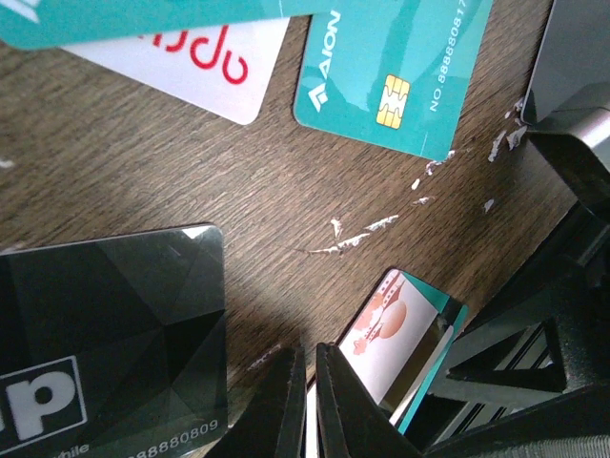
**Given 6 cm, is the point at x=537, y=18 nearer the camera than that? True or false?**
False

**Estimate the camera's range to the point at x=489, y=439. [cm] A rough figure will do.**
10 cm

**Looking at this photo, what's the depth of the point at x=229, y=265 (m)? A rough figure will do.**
0.08 m

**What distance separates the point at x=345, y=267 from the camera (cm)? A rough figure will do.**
10 cm

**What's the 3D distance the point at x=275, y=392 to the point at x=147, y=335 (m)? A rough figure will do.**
0.03 m

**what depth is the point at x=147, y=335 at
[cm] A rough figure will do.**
7 cm

